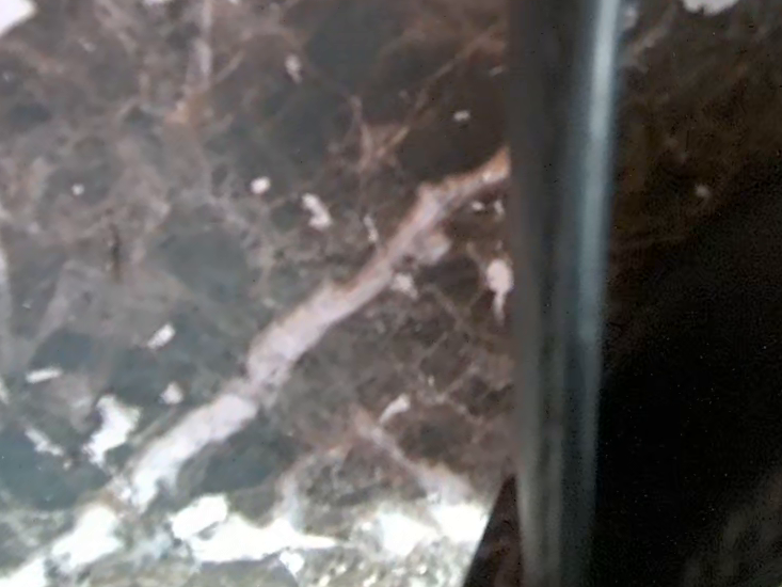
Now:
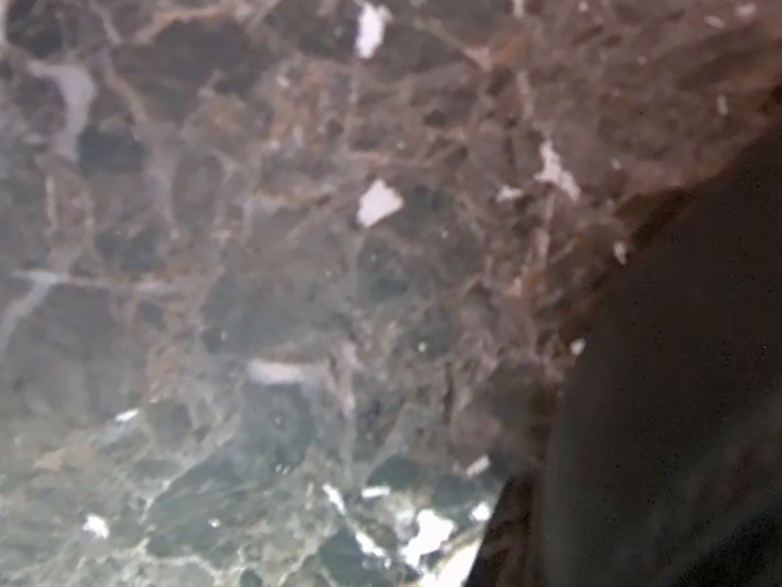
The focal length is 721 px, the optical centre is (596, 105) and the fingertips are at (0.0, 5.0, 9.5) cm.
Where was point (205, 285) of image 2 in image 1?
out of view
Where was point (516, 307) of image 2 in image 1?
[183, 137]
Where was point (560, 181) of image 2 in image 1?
out of view
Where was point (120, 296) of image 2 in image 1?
out of view
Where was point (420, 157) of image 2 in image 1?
out of view
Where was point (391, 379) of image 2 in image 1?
[45, 231]
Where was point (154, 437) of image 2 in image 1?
out of view
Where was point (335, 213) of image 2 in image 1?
out of view
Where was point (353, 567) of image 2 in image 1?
[28, 472]
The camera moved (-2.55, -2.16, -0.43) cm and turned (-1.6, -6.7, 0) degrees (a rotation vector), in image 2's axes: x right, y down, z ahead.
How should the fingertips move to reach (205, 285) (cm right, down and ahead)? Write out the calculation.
In image 1: out of view, so can't triangulate
Estimated depth ~ 8.8 cm
Right of the camera = (x - centre x) * depth / focal length = (205 - 596) * 8.8 / 721 = -4.8 cm
Down from the camera = (y - centre y) * depth / focal length = (285 - 105) * 8.8 / 721 = 2.2 cm
Offset = (right, down, depth) - fingertips = (-4.8, 2.2, 8.8) - (0.0, 5.0, 9.5) = (-4.8, -2.8, -0.7) cm
Between the fingers? no
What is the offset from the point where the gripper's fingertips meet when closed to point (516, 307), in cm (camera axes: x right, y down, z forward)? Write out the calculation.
In image 1: (183, 137)
Lens distortion: small
Without the rotation = (183, 137) rotated by (1.6, 6.7, 0) degrees = (289, 116)
Shift in x = 289 - 516 = -227 px
Pixels from centre = 289 - 596 = -307 px
Depth = (focal length * move right - pixels from centre * move ahead) / shift = (721 * (-2.55) - (-307) * (-0.43)) / (-227) = (-1838.55 - 132.01) / (-227) = -1970.56 / (-227) = 8.7 cm
Right of the camera = (x - centre x) * depth / focal length = (516 - 596) * 8.7 / 721 = -1.0 cm
Down from the camera = (y - centre y) * depth / focal length = (307 - 105) * 8.7 / 721 = 2.4 cm
Offset = (right, down, depth) - fingertips = (-1.0, 2.4, 8.7) - (0.0, 5.0, 9.5) = (-1.0, -2.6, -0.8) cm
Between the fingers? no
